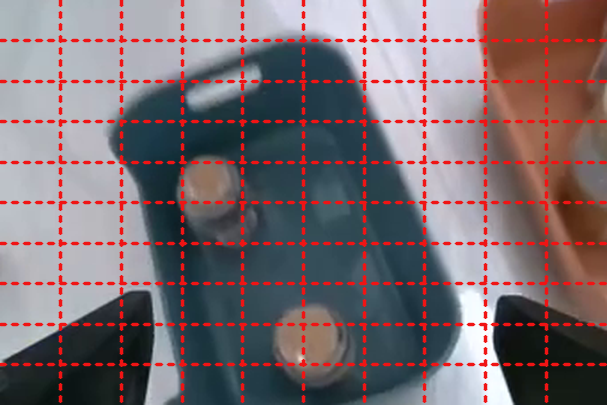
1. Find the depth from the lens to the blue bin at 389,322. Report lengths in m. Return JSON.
{"value_m": 0.334}
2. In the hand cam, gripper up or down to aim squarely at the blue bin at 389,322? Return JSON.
{"value": "down"}
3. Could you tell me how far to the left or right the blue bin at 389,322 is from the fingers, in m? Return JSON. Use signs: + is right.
{"right_m": 0.057}
